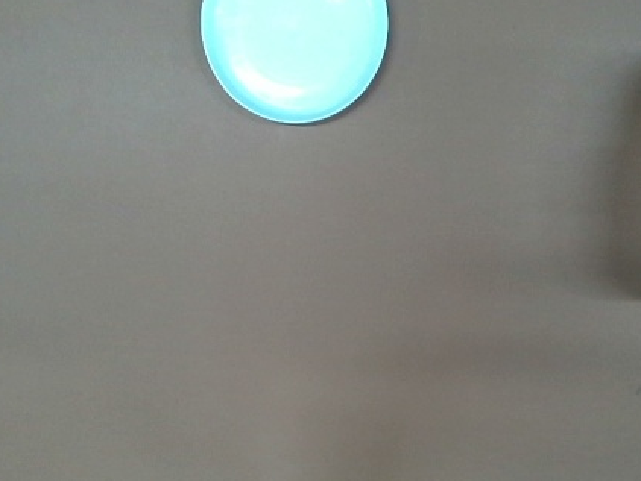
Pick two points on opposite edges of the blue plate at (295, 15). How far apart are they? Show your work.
Physical span ≈ 18.5 cm
Edge pixels: (201, 28), (388, 28)
Span in pixels = 388 - 201 = 187 px
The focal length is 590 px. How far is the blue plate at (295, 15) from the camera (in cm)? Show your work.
Distance from the camera = focal length · physical span / span in pixels = 590 · 18.5 / 187 = 58.4 cm
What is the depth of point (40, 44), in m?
0.60
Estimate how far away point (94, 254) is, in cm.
65.4
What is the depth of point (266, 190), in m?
0.63
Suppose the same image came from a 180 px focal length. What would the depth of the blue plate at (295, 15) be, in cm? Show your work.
Distance from the camera = focal length · physical span / span in pixels = 180 · 18.5 / 187 = 17.8 cm
